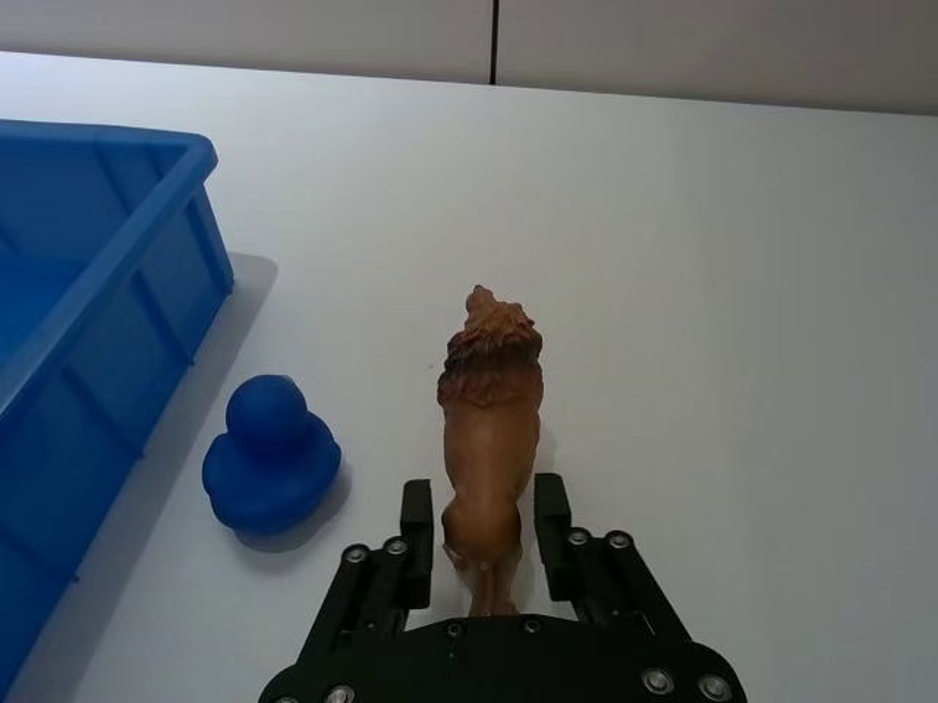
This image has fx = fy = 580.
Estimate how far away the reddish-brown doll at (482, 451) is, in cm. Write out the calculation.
Real span ≈ 2.7 cm
Edges: (444, 451), (537, 451)
Span in the image = 537 - 444 = 93 px
Distance = focal length · real span / span in the image = 580 · 2.7 / 93 = 16.8 cm
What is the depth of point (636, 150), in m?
0.378
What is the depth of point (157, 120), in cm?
40.0
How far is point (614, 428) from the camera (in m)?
0.232
